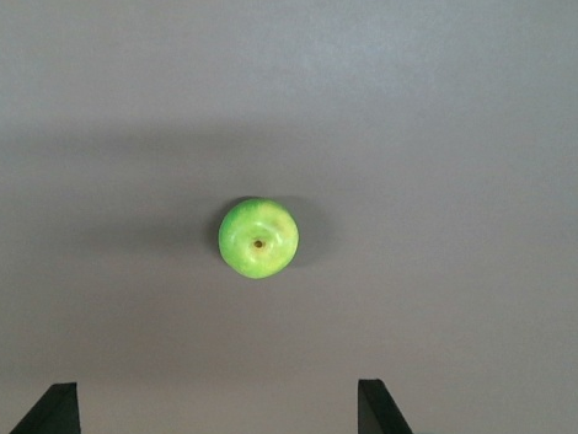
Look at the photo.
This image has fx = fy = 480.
What's the spacing between the jaw tips and the green apple at (260, 234)?
=> 30.5 cm
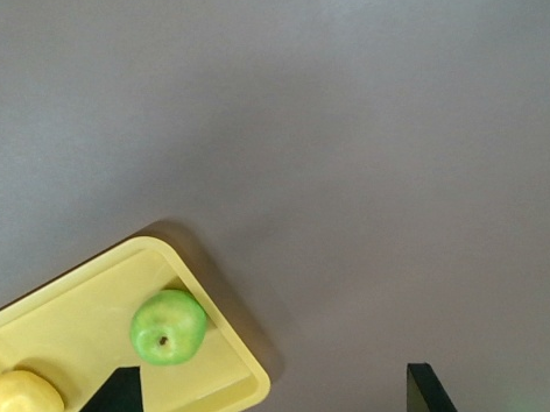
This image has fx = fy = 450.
What's the spacing between the jaw tips and the green apple at (168, 325)?
=> 34.7 cm
